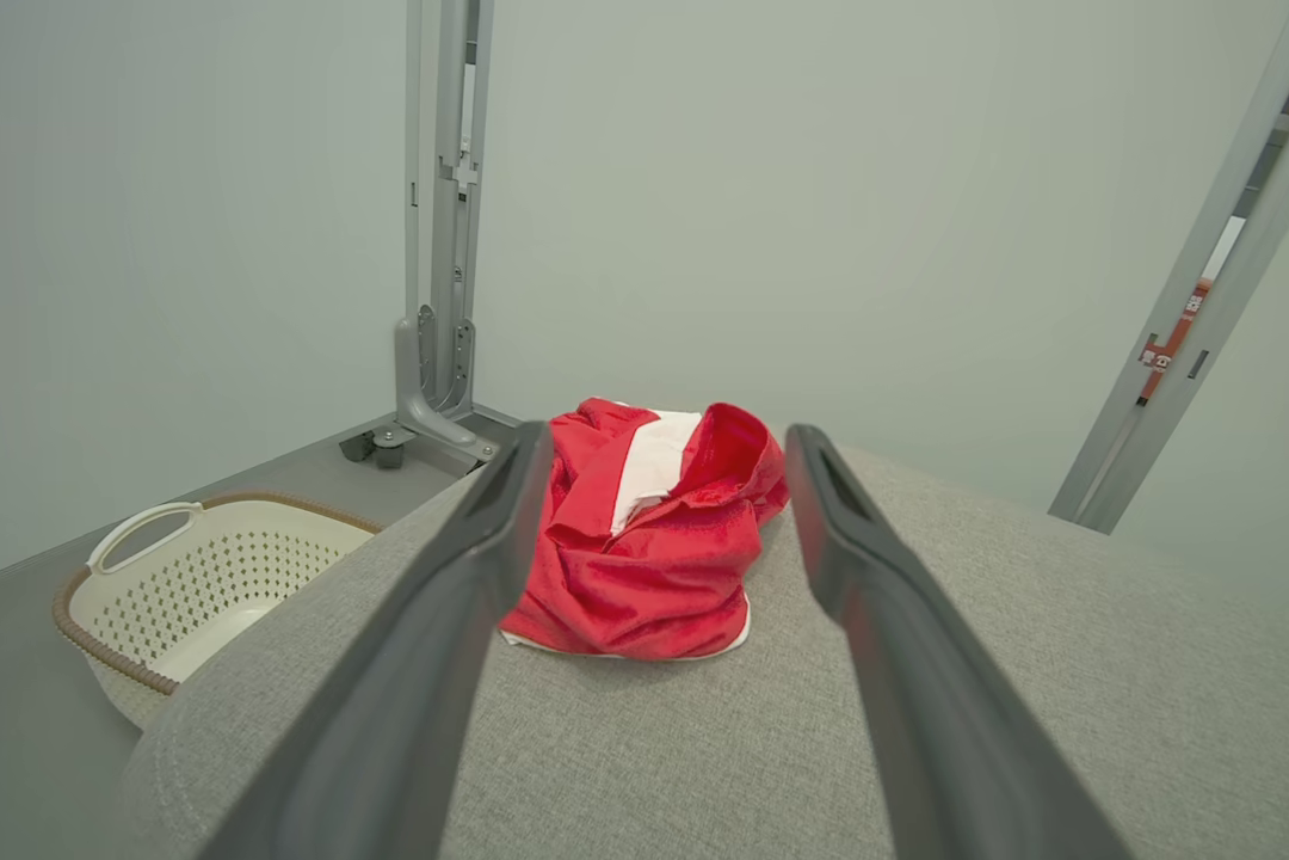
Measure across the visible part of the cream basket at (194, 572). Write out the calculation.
True size ~ 24.6 cm
Opposite edges: (89, 662), (286, 495)
Size in the image = sqrt((286 - 89)**2 + (662 - 495)**2) = 258 px
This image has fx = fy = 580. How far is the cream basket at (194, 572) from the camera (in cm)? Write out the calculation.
Distance from the camera = focal length * true size / size in the image = 580 * 24.6 / 258 = 55.3 cm
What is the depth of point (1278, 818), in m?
0.244
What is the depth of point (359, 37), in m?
0.739
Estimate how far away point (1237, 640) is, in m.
0.359
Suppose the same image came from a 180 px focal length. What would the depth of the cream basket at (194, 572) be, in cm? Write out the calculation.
Distance from the camera = focal length * true size / size in the image = 180 * 24.6 / 258 = 17.2 cm
